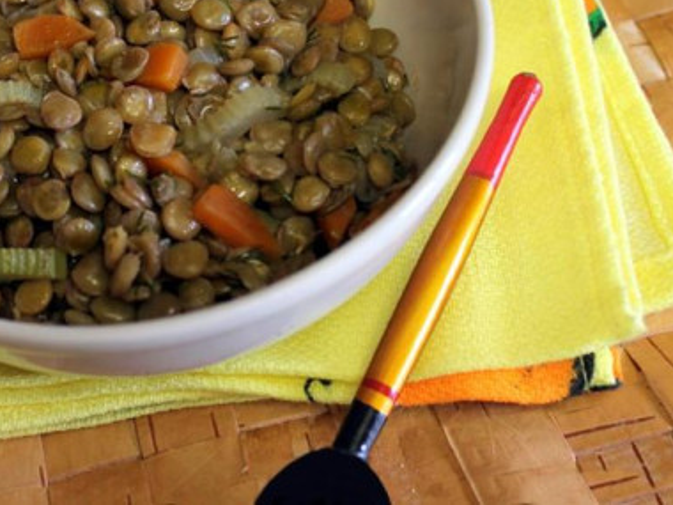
Question: For the log: distance between the chopped celery piece near column 25, row 264 and the diced carrot piece near column 234, row 220?
[A] 11.2 centimeters
[B] 6.9 centimeters
[C] 4.3 centimeters
[D] 18.0 centimeters
Answer: C

Question: The folded napkin near column 487, row 341 — depth?
[A] 33.5 centimeters
[B] 17.4 centimeters
[C] 9.0 centimeters
[D] 64.5 centimeters
Answer: A

Question: Would you say the diced carrot piece near column 234, row 220 sits under 57 centimeters away from the camera?
[A] Yes
[B] No
Answer: A

